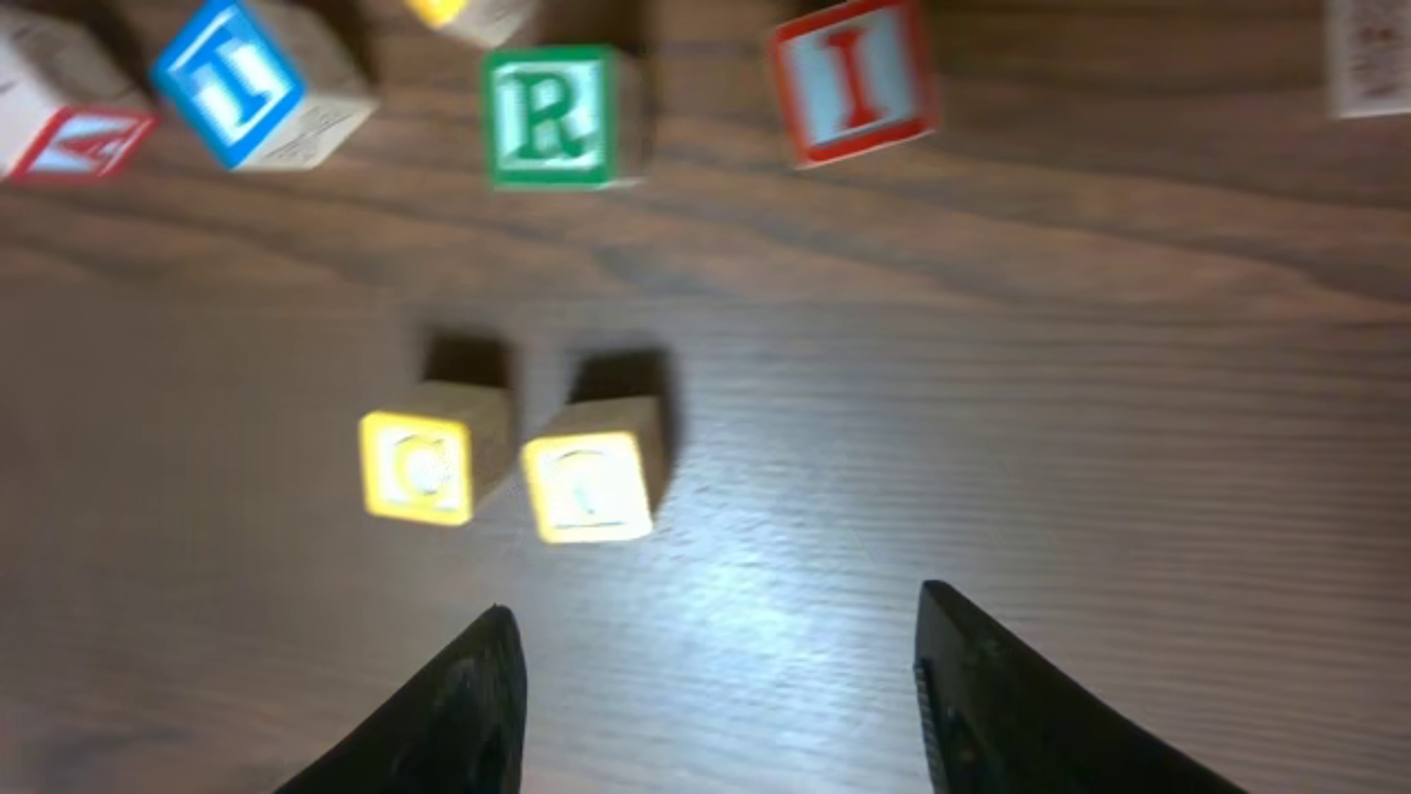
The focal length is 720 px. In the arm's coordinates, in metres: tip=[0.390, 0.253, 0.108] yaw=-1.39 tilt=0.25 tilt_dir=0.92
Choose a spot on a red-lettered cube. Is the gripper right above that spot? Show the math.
Red-lettered cube: at (76, 111)
Spot straight below the gripper: (768, 419)
Error right in the picture ≈ -0.179 m
Error up in the picture ≈ 0.082 m
Picture right, in the arm's axes = (cos(yaw), sin(yaw)) = (cos(-1.39), sin(-1.39)) = (0.180, -0.984)
Picture up, in the arm's axes = (-sin(yaw), cos(yaw)) = (0.984, 0.180)
Move = error right × picture right + error up × picture up = -0.179 × (0.180, -0.984) + 0.082 × (0.984, 0.180) = (0.048, 0.191) m
Target = tip + move = (0.390, 0.253) + (0.048, 0.191) = (0.438, 0.444) m
Length of the move = √(0.048² + 0.191²) = 0.197 m
Lined up (within 0.02 m)? 0.197 ≥ 0.02, so no
